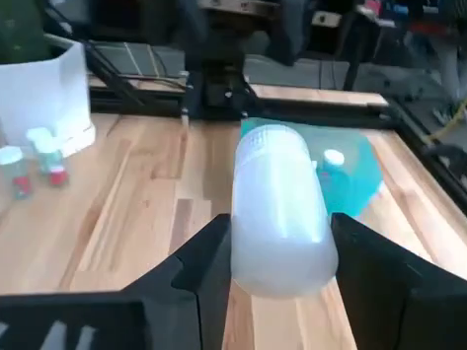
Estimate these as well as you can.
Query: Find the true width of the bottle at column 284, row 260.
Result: About 3.1 centimetres.
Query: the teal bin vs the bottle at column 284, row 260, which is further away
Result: The teal bin.
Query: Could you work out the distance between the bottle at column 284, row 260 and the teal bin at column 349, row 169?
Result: About 36.1 centimetres.
